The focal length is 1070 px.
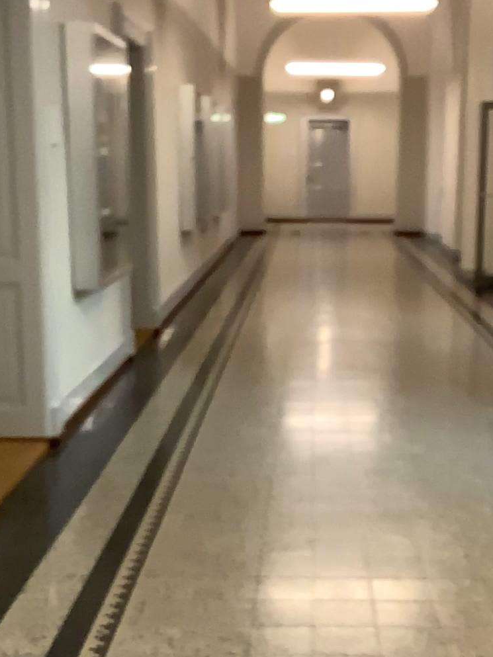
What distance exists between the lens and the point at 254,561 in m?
3.93

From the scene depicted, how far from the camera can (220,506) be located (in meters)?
4.53

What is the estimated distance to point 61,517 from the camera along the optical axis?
4.41 m

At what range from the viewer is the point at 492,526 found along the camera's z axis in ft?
13.9

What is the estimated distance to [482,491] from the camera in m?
4.67

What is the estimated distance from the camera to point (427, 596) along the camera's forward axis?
3597 mm

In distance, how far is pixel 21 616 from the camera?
11.4ft

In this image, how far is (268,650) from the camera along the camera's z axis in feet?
10.6
